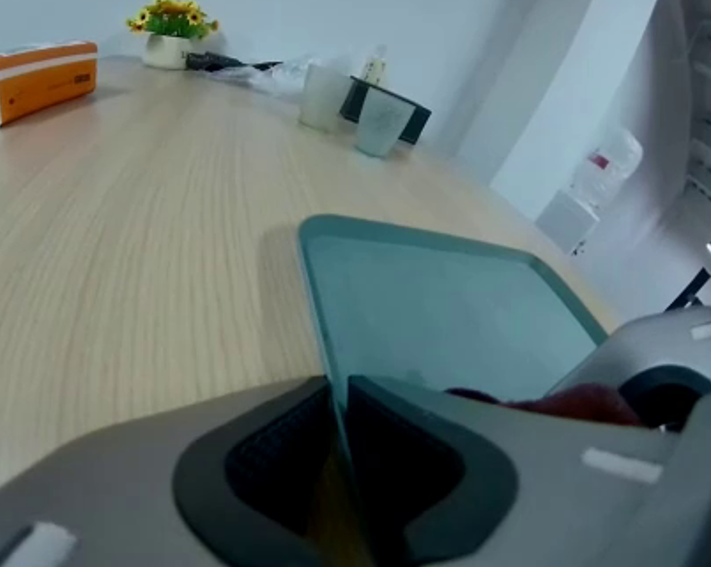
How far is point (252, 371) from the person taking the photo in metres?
0.11

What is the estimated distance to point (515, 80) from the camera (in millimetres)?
819

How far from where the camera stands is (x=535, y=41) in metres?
0.70

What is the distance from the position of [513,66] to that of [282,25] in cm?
92.9

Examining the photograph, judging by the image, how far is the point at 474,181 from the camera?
616 millimetres

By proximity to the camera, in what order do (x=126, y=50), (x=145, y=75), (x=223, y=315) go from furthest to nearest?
(x=126, y=50)
(x=145, y=75)
(x=223, y=315)

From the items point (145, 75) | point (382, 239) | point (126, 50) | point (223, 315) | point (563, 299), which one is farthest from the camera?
point (126, 50)

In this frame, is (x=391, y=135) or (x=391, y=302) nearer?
(x=391, y=302)

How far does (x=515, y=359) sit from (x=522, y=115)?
1.11m

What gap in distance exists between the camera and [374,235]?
8.42 inches

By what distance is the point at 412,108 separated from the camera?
14.08 inches

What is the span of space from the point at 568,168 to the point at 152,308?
5.279 ft

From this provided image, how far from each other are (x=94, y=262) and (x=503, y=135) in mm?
1254

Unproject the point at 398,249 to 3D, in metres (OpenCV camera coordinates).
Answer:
(0.036, -0.028, 0.221)

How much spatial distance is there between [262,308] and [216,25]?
0.82 m

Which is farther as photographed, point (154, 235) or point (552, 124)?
point (552, 124)

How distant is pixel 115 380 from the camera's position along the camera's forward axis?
78mm

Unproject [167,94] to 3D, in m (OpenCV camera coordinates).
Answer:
(-0.289, -0.286, 0.291)

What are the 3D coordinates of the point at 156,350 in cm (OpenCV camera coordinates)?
(-8.2, 3.0, 9.4)

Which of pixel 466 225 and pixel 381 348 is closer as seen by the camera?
pixel 381 348

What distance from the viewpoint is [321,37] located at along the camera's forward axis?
1.995 feet

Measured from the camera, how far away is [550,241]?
517 mm

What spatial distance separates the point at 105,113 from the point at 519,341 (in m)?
0.48
